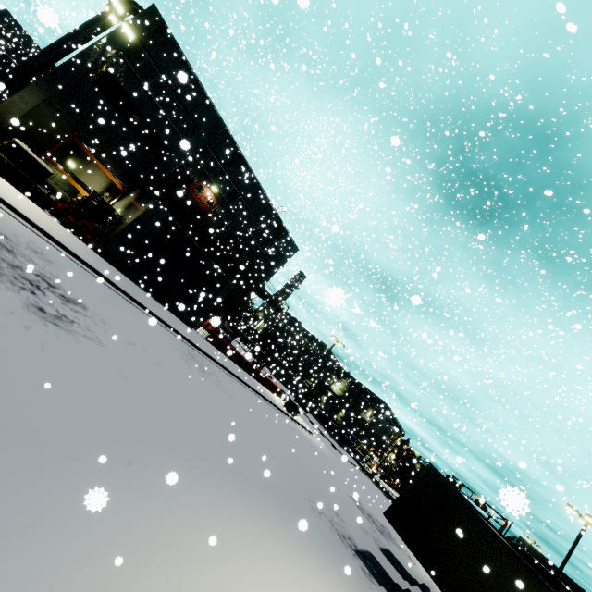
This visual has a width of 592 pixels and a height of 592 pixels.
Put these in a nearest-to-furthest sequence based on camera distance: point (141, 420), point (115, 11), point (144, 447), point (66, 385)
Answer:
point (66, 385)
point (144, 447)
point (141, 420)
point (115, 11)

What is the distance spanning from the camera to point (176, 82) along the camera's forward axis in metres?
24.0

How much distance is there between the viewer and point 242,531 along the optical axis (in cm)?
661

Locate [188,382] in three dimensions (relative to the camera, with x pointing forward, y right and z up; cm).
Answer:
(1248, -455, -365)

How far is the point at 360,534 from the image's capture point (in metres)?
14.7

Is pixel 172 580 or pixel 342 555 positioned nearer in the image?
pixel 172 580

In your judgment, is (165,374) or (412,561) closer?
(165,374)

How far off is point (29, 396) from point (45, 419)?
0.52m

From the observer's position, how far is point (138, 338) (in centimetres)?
1202

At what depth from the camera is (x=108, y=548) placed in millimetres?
3822

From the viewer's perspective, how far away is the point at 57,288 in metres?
9.57

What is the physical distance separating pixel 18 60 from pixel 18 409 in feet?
302

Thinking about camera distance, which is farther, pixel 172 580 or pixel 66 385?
pixel 66 385

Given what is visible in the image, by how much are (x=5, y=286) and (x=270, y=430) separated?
14.6 meters

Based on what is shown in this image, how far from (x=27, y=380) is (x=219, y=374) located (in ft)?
48.9

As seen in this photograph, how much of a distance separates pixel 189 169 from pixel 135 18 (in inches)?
405

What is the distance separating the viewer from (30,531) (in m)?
3.26

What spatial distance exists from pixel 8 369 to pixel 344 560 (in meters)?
11.4

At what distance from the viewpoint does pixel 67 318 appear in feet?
27.3

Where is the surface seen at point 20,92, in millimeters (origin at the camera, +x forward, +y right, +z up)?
(19125, -17780, 13178)

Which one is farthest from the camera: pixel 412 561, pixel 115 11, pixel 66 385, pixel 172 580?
pixel 412 561

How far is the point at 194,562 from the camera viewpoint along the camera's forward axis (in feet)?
15.7

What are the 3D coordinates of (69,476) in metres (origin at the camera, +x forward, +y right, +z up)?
(4.23, -3.23, -2.58)
